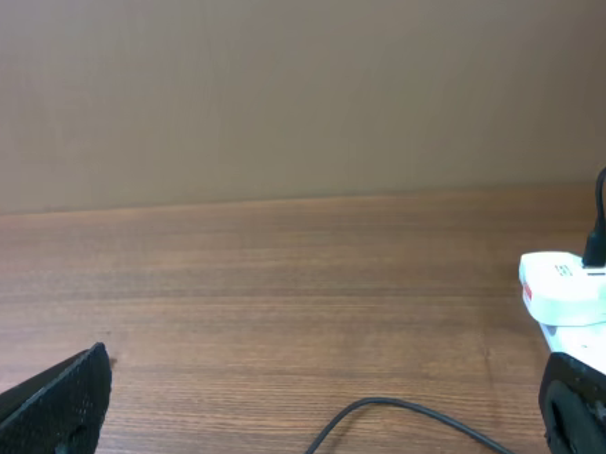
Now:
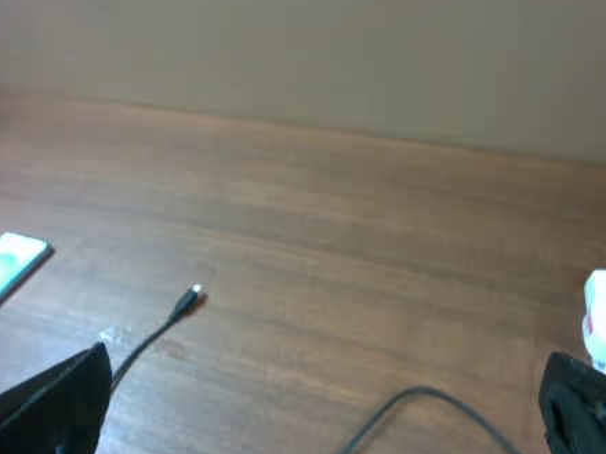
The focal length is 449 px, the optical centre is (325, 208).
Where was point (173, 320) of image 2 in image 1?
hidden
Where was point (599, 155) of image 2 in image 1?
[504, 177]
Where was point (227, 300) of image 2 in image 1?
[138, 359]
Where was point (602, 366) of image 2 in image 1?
[552, 330]
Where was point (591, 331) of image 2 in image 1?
[531, 296]
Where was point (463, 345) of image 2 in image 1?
[408, 350]
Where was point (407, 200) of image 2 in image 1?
[332, 240]
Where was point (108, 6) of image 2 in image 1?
[13, 110]
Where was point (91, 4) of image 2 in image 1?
out of view
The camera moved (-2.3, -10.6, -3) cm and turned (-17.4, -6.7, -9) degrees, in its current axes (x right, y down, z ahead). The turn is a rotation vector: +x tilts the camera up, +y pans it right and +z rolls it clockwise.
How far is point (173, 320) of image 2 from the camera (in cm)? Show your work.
In image 1: hidden, so can't triangulate
Depth by eye ≈ 42.5 cm
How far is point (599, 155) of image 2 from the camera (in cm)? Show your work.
In image 1: (504, 177)
Lens distortion: small
Without the rotation = (504, 177) rotated by (17.4, 6.7, 9) degrees = (597, 64)
Disparity in y = 64 - 155 = -91 px
Pixels from centre = 64 - 208 = -144 px
Depth = (focal length × move down - pixels from centre × move ahead) / disparity = (449 × (-10.6) - (-144) × (-3)) / (-91) = (-4759.4 - 432) / (-91) = -5191.4 / (-91) = 57.0 cm
